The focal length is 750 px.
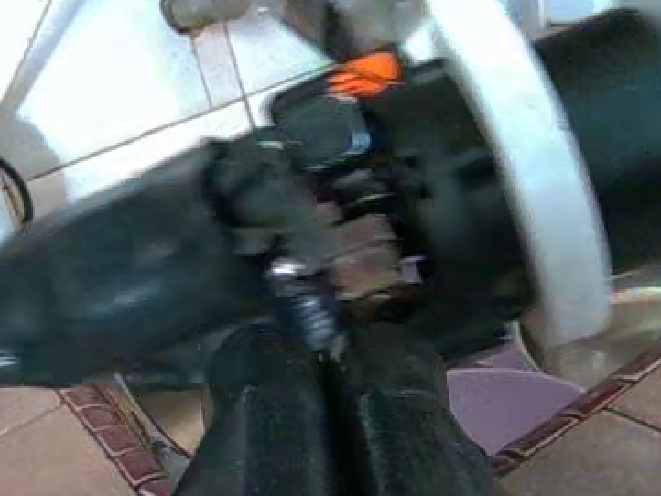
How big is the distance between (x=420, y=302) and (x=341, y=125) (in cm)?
3.2

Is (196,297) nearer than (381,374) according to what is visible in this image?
No

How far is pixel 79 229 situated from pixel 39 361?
0.94 inches

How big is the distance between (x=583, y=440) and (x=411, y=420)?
12.7 cm

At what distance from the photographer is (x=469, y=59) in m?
0.120

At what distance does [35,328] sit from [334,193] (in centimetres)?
5.4

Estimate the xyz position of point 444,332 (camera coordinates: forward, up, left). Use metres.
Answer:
(0.127, -0.015, -0.019)

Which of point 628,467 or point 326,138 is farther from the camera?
point 628,467

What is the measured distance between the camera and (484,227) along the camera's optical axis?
117mm

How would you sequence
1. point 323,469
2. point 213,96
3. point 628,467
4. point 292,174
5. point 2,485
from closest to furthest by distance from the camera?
1. point 323,469
2. point 292,174
3. point 628,467
4. point 2,485
5. point 213,96

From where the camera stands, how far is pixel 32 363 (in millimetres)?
121

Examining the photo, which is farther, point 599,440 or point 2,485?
point 2,485

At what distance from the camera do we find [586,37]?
0.127 metres

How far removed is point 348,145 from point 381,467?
64 mm

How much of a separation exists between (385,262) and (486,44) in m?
0.039

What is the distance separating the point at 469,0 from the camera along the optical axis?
124 millimetres

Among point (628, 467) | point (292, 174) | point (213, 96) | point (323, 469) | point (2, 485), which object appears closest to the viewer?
point (323, 469)

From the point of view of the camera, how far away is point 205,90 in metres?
0.560

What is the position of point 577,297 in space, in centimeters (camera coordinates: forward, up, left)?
(12.1, -0.8, -3.9)

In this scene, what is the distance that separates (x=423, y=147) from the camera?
119 mm

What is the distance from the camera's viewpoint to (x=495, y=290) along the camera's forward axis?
0.398ft

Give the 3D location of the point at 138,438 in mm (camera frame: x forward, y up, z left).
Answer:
(225, -60, 61)

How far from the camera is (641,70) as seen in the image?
12.1 centimetres
